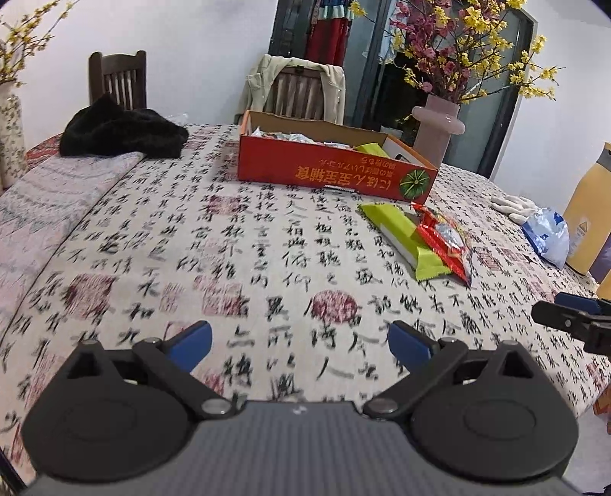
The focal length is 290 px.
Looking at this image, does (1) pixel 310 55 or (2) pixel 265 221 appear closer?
(2) pixel 265 221

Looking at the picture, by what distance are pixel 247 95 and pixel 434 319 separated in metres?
1.410

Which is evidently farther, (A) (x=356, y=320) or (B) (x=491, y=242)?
(B) (x=491, y=242)

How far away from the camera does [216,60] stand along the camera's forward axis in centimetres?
151.1

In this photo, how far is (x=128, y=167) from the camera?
37.0cm

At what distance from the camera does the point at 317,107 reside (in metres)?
1.334

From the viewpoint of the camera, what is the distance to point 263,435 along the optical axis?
0.164 ft

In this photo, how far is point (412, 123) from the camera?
357.6 cm

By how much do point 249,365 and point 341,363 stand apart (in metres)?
0.065

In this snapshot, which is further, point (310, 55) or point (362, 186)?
point (310, 55)

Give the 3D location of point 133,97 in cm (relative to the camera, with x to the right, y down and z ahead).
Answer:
(-69.5, -64.8, 90.1)

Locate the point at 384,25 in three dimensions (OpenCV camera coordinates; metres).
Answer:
(0.666, -1.804, 1.650)

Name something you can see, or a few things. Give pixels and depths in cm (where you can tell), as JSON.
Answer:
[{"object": "red cardboard box", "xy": [328, 174], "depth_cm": 41.4}, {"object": "yellow container", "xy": [590, 214]}, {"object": "red snack bag", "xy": [445, 242], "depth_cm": 30.4}, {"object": "green snack packet", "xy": [405, 239], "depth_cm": 31.8}, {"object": "black garment", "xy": [122, 132], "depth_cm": 40.9}]

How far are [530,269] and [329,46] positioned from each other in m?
1.432

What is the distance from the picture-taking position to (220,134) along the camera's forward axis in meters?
0.590

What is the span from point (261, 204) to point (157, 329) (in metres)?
0.217

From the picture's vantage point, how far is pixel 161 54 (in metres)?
1.322

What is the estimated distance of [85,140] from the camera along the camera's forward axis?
371mm
